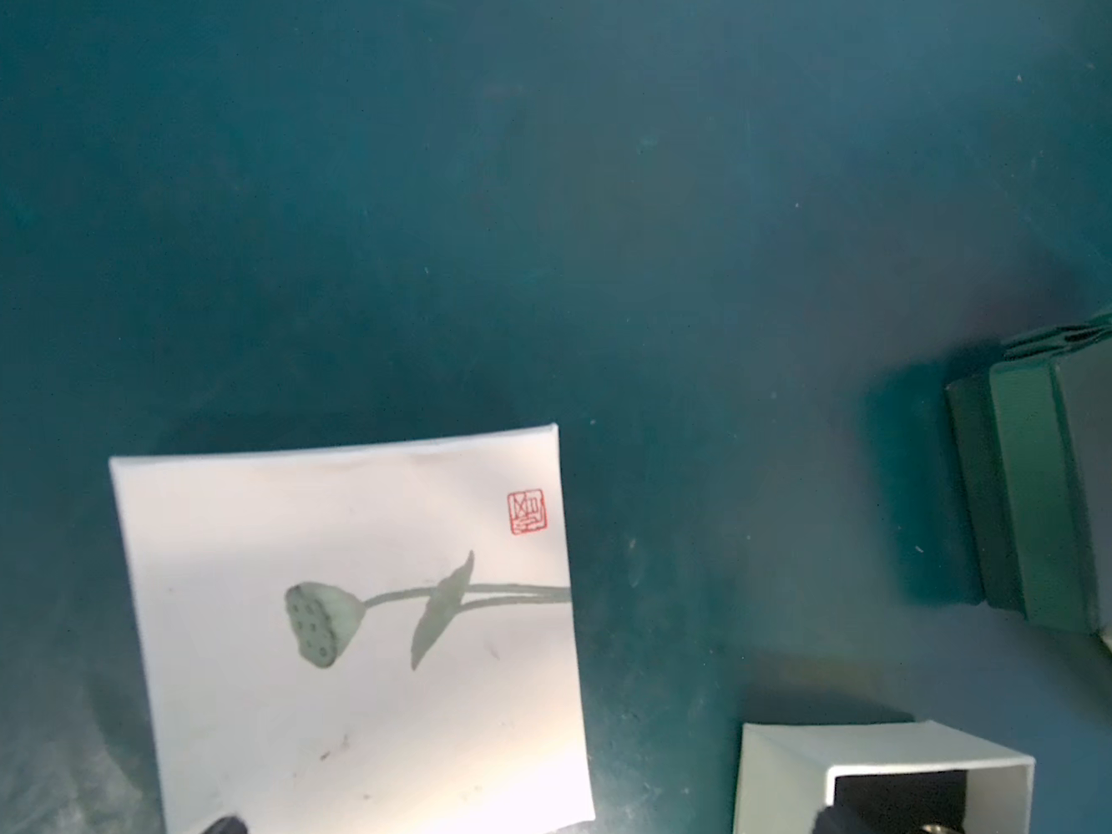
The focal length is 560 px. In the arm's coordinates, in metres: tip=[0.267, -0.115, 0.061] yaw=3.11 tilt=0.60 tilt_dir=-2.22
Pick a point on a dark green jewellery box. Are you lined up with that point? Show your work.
Dark green jewellery box: at (1106, 482)
Going straight down, the gripper lands at: (459, 715)
Error right in the picture ≈ 0.198 m
Error up in the picture ≈ 0.054 m
Picture right, in the arm's axes = (cos(yaw), sin(yaw)) = (cos(3.11), sin(3.11)) = (-1.000, 0.032)
Picture up, in the arm's axes = (-sin(yaw), cos(yaw)) = (-0.032, -1.000)
Move = error right × picture right + error up × picture up = 0.198 × (-1.000, 0.032) + 0.054 × (-0.032, -1.000) = (-0.200, -0.048) m
Target = tip + move = (0.267, -0.115) + (-0.200, -0.048) = (0.067, -0.163) m
Length of the move = √((-0.200)² + (-0.048)²) = 0.206 m
Lined up (within 0.02 m)? 0.206 ≥ 0.02, so no
